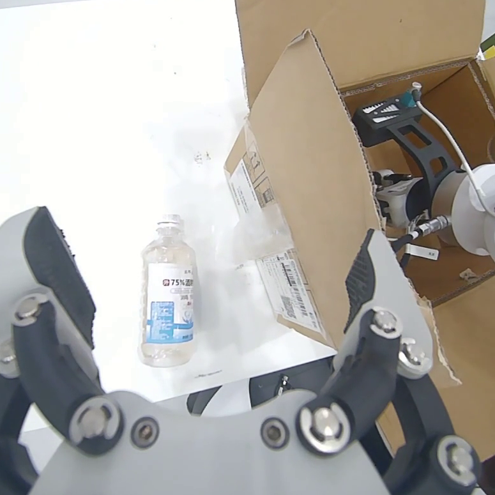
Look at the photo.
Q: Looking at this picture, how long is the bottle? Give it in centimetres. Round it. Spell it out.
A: nineteen centimetres
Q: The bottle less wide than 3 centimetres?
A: nope
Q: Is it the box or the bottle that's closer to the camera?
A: the box
